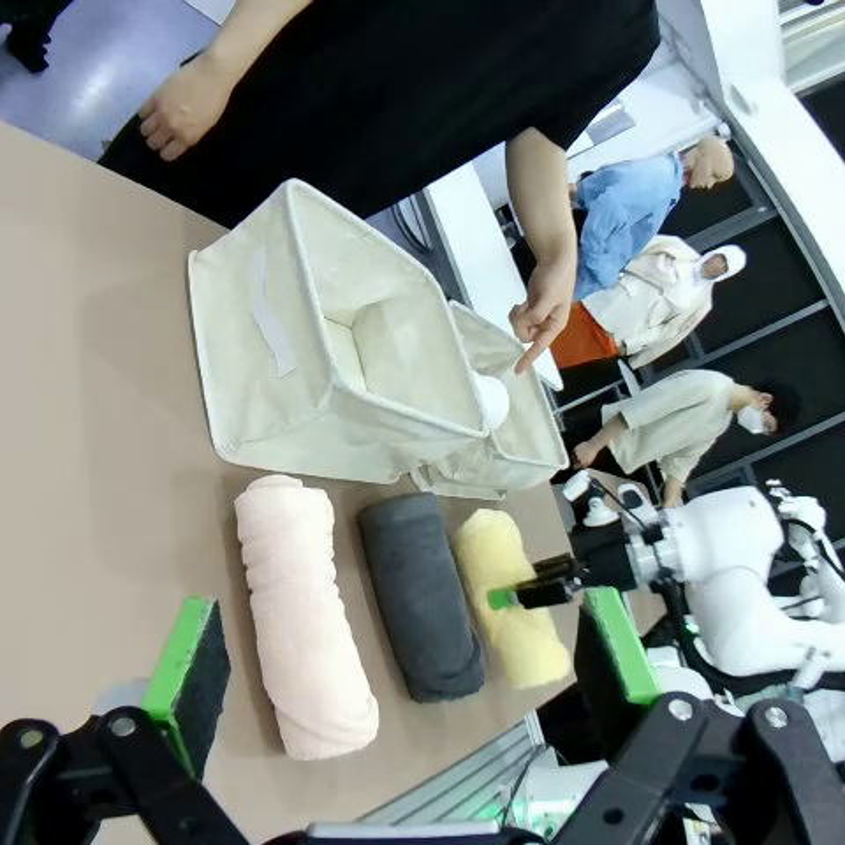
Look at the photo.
How far should the jaws open to grab the dark grey towel at (435, 643), in mm? Digits only. 80
